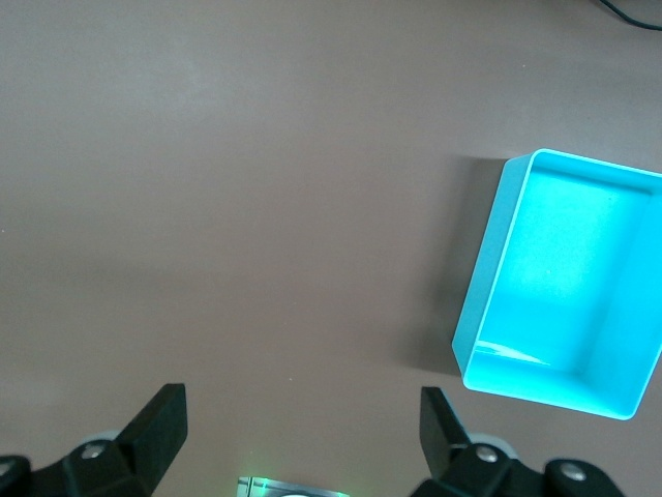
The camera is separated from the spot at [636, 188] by 0.565 metres.
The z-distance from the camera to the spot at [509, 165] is 0.542 metres.
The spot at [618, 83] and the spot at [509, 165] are 0.191 metres apart.
